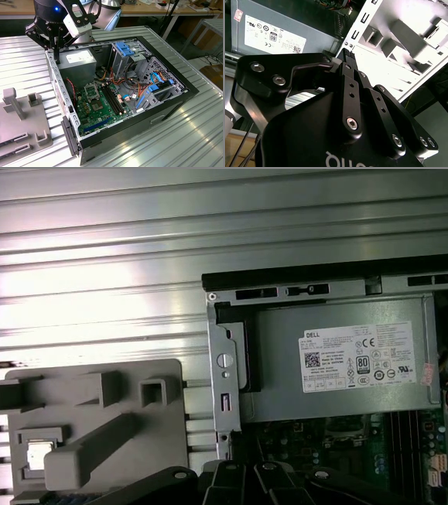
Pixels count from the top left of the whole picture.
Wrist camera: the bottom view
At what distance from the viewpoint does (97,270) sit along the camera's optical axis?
14.96 inches

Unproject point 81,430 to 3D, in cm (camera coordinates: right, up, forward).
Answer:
(-17.3, -11.4, 36.9)

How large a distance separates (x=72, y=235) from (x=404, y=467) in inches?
18.89

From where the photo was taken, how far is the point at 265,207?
367 mm

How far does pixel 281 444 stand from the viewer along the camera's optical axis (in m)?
0.345

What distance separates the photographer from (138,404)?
14.48 inches

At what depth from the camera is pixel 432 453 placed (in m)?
0.327

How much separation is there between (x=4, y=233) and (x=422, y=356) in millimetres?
471

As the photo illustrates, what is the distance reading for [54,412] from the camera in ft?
1.221

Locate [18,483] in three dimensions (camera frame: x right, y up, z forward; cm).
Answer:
(-25.4, -18.0, 37.4)

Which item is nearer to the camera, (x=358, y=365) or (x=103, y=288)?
(x=358, y=365)

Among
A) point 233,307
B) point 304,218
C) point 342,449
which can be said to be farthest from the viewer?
point 304,218

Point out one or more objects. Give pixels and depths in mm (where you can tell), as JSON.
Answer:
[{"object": "cpu", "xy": [38, 454]}, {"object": "grey fixture", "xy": [94, 420], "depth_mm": 369}]

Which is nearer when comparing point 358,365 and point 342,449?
point 358,365

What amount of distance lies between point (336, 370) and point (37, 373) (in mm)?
351

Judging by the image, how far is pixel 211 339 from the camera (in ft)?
0.645

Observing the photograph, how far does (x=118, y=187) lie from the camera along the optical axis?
38.0 centimetres

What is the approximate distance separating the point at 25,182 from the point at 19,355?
0.706 ft
